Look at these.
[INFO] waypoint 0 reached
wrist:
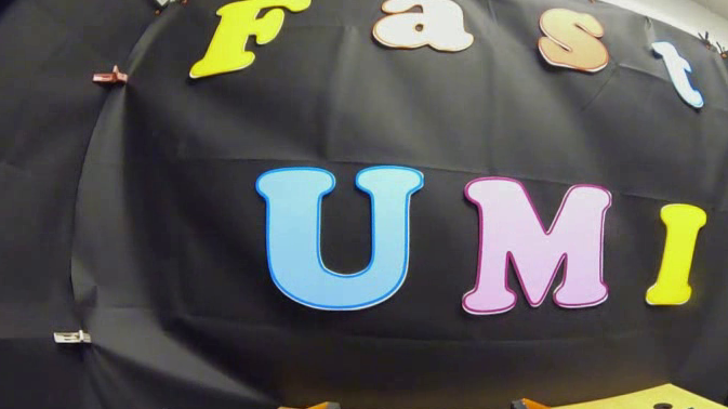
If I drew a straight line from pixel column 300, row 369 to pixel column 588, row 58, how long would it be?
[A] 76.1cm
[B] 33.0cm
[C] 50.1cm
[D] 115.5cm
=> D
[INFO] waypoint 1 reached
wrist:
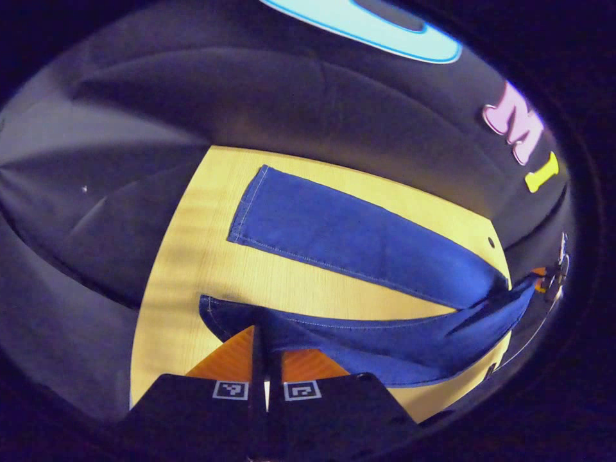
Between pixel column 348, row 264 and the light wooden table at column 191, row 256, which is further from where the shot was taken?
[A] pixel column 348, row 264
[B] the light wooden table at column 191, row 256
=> A
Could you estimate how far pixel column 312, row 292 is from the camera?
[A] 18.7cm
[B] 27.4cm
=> B
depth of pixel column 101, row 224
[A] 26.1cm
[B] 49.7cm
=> A
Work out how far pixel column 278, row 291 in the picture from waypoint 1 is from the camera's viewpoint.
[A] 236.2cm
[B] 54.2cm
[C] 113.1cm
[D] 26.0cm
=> D
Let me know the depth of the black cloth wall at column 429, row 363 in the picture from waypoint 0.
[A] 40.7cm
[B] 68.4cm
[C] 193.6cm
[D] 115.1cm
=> B
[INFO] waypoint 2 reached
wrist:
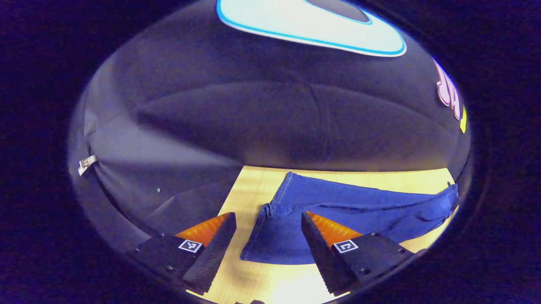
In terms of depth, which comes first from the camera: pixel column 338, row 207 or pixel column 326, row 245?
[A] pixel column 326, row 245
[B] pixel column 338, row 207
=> A
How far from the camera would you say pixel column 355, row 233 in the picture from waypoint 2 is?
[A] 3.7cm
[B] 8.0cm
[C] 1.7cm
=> B
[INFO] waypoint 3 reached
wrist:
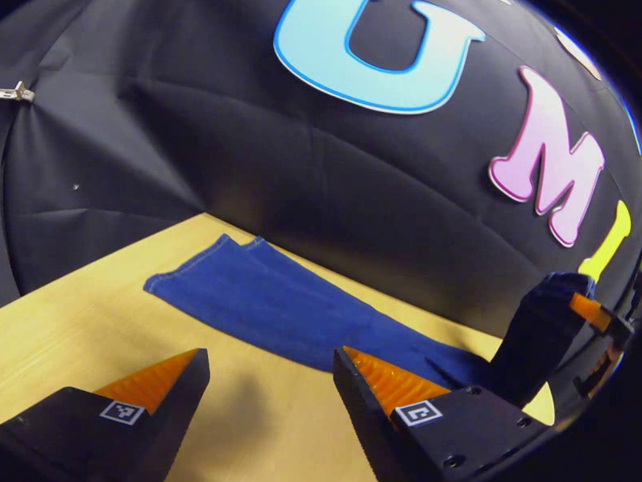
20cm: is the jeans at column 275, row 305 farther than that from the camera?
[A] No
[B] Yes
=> B
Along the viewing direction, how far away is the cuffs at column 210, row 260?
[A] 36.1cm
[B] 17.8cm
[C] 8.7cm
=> A
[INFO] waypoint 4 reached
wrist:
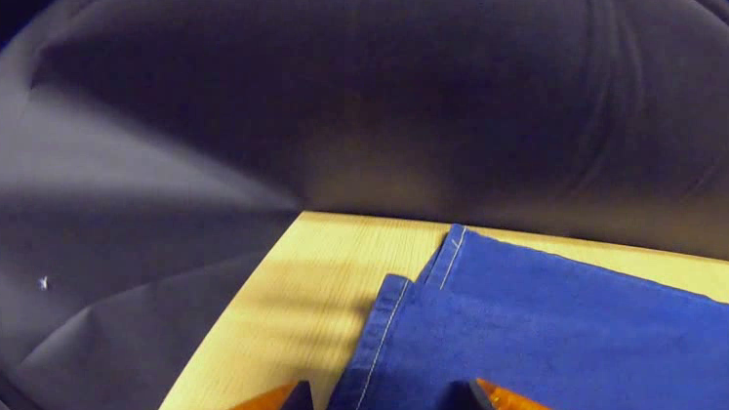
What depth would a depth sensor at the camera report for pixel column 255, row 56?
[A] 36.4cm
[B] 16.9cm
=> B
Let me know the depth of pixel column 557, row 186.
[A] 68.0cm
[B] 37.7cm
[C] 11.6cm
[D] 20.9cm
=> D
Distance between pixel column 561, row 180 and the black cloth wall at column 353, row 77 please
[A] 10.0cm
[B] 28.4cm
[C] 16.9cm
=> C
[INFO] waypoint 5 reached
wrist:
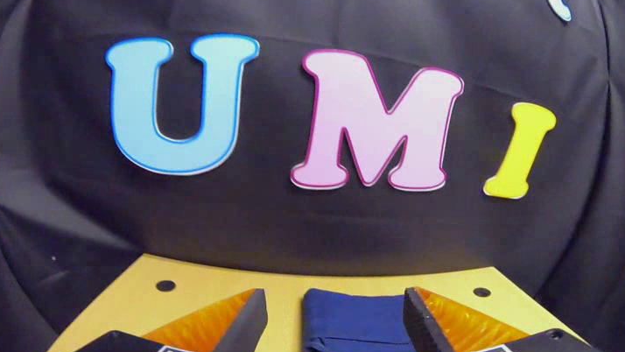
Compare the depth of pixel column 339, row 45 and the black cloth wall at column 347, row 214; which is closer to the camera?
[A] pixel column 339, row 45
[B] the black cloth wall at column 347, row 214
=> A
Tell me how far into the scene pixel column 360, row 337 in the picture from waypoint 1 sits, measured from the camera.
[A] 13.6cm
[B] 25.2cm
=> B
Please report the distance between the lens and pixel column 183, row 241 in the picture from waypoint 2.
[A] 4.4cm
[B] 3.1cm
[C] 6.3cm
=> C
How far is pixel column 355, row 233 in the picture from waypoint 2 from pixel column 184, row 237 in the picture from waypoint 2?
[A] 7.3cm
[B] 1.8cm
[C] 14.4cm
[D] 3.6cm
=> C
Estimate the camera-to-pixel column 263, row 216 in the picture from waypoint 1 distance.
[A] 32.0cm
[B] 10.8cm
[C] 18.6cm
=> A
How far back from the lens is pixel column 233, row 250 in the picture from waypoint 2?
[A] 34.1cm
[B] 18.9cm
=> B
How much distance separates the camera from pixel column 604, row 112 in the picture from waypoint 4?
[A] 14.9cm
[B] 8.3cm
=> A
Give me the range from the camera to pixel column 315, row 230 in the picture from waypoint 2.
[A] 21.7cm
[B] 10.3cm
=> B
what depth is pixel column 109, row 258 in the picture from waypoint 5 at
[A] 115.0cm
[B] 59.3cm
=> B
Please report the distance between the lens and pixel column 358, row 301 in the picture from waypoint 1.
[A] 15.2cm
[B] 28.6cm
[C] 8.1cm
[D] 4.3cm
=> B
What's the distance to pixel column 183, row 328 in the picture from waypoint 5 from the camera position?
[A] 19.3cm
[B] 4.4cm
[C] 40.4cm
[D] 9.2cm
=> D
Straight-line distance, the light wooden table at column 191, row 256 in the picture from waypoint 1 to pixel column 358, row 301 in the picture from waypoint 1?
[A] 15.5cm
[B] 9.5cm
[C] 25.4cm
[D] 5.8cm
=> C
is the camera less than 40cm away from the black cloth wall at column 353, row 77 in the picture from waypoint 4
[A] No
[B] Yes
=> B
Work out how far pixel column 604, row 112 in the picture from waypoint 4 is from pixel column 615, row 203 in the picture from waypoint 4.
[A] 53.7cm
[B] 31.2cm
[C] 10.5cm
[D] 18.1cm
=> C
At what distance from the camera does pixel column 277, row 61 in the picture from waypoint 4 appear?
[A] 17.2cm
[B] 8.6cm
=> A
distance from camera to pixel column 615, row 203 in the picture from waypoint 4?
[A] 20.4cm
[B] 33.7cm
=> A
